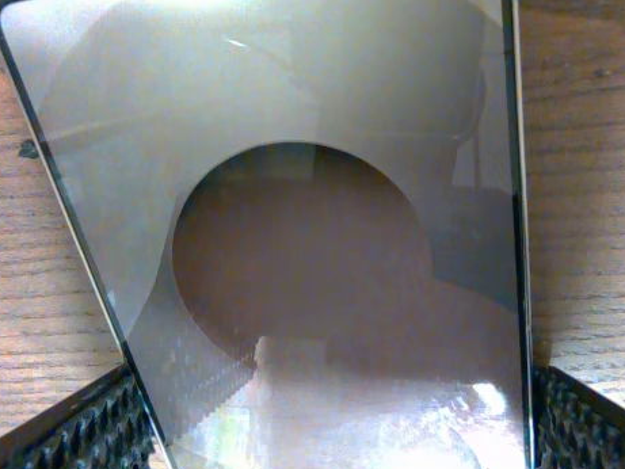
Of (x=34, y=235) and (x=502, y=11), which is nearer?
(x=502, y=11)

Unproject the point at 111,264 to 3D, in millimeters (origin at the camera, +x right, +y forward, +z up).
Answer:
(-39, 90, -6)

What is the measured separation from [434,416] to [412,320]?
0.025 m

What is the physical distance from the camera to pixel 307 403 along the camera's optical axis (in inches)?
3.78

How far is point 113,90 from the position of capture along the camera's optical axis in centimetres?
7.8

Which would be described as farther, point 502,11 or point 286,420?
point 286,420

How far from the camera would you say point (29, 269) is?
93 millimetres

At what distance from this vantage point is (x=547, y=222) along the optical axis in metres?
0.079

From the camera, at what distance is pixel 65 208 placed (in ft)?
0.286

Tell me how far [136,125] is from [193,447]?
72mm

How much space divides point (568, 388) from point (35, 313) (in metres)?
0.109

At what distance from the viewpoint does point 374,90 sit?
0.240ft

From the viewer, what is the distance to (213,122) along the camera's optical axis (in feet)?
0.256

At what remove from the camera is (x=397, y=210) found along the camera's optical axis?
8.0 centimetres

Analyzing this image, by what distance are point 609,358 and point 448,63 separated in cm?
7.0

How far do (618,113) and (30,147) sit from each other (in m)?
0.104

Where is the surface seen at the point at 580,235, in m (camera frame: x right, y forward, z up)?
(0.051, 0.079, 0.000)

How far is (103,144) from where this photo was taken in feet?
0.268

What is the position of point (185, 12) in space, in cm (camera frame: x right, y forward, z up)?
(-2.0, 7.2, 3.6)
